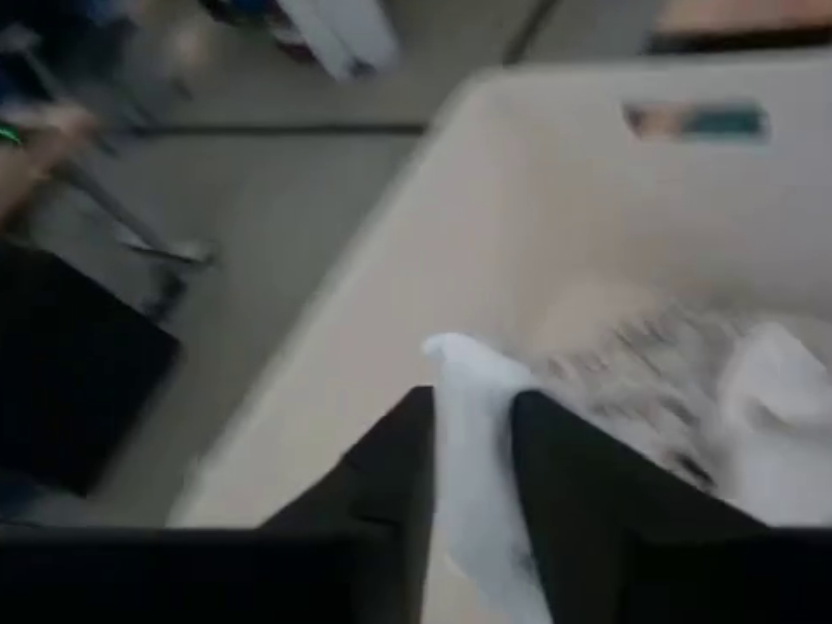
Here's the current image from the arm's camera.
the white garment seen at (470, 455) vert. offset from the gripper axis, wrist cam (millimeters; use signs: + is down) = +8
